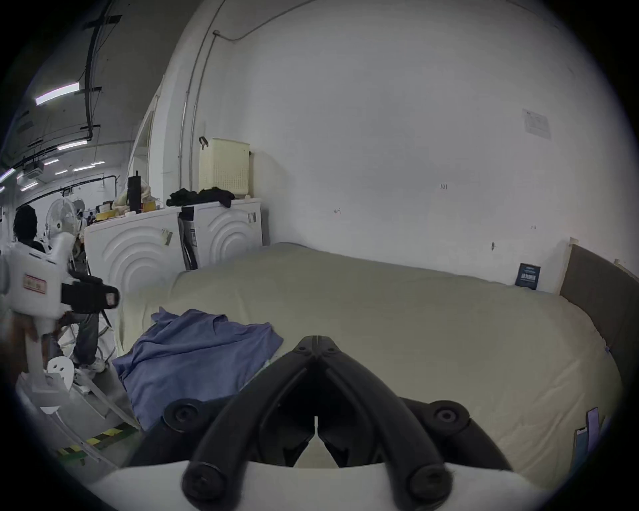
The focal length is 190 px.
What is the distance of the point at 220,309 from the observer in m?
0.548

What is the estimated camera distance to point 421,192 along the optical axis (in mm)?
910

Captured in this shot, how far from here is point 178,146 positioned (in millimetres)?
1305

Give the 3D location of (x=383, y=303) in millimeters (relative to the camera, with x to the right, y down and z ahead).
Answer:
(216, 163, 607)

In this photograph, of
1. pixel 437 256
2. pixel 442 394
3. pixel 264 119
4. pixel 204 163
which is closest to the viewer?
pixel 442 394

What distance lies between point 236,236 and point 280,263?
468 millimetres

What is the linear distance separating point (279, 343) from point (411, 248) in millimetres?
902

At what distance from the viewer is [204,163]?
116.6 centimetres

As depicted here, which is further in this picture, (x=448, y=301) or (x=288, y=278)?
(x=288, y=278)

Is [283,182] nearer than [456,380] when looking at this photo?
No

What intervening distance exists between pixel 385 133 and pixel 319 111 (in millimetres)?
501

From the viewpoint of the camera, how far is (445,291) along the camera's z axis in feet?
2.200

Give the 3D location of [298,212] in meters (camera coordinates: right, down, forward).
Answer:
(-0.155, -0.325, 1.364)

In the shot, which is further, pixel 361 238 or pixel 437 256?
pixel 361 238

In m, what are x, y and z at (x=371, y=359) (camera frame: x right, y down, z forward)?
(0.118, 0.235, 0.378)

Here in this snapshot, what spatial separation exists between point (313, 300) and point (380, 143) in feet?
3.109

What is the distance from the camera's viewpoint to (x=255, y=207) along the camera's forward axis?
4.367ft

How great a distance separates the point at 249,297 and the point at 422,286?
0.701 m

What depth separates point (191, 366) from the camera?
1.031ft

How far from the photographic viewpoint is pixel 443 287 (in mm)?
711

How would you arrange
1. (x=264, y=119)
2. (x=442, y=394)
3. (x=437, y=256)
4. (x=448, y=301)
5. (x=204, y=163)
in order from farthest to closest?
(x=264, y=119), (x=204, y=163), (x=437, y=256), (x=448, y=301), (x=442, y=394)

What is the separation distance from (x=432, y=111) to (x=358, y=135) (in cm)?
48.0

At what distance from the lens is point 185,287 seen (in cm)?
66.4
